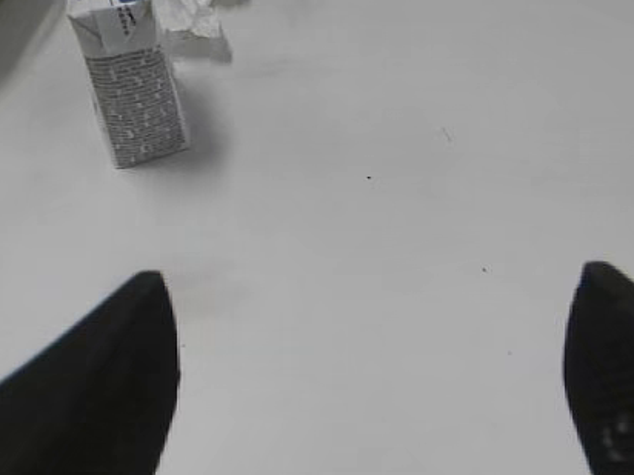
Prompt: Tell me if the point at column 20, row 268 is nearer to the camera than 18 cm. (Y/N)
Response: N

